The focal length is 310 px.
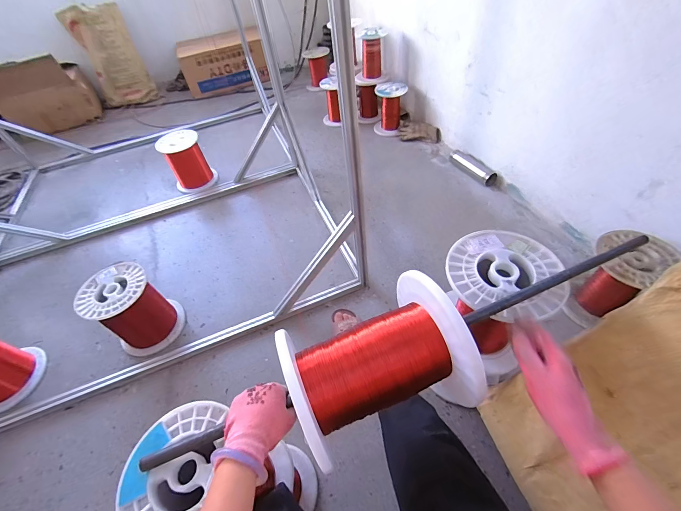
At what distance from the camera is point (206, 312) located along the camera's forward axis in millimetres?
1093

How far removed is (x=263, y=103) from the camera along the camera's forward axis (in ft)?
6.289

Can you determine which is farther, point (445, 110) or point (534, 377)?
point (445, 110)

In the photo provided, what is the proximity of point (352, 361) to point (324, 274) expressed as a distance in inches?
29.10

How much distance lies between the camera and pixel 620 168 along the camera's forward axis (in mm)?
881

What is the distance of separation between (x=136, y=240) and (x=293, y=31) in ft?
5.451

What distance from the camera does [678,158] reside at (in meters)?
0.756

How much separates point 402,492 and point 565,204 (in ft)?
3.413

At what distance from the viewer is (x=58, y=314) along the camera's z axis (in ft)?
3.840

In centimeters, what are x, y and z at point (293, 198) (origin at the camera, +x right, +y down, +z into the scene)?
(-22.0, -26.5, 145.7)

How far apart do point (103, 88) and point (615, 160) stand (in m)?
2.914

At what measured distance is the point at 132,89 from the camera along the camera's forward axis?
7.421 ft

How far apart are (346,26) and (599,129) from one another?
2.727 feet

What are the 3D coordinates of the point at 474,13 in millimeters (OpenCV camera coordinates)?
(509, -919, 1189)

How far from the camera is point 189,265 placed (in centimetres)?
125.1

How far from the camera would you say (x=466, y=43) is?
1.267 metres

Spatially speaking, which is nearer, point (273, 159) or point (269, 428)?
point (269, 428)

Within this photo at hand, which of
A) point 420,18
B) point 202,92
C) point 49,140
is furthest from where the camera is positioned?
point 202,92

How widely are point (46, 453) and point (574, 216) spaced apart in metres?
1.736

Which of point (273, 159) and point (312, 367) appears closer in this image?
point (312, 367)

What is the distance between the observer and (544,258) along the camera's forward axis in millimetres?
573

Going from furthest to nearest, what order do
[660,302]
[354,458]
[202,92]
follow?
[202,92] → [354,458] → [660,302]

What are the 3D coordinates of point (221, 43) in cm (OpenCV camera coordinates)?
(-87.9, -157.1, 231.7)
